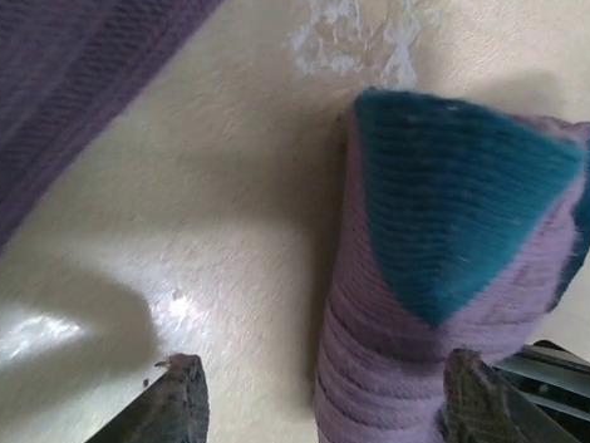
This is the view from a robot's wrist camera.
[request] Now determine: point (581, 362) or point (266, 118), which is farther from the camera?
a) point (581, 362)
b) point (266, 118)
[reply] a
[request] Now determine: point (373, 417) or point (48, 326), which is farther from the camera?
a) point (373, 417)
b) point (48, 326)
[reply] a
[request] Estimate the true distance between point (266, 118) and point (581, 362).
a) 1.4 in
b) 2.7 in
c) 5.4 in
[reply] c
[request] Estimate the camera's range to point (161, 315).
a) 6.7 in
b) 2.4 in
c) 4.0 in
[reply] c
[request] Checking: how far is point (180, 147) from my camera right now?
a) 7.8 in
b) 0.8 in
c) 1.7 in
d) 3.6 in
[reply] d
[request] what is distance of point (441, 293) to the camera
a) 3.9 in
b) 7.0 in
[reply] a
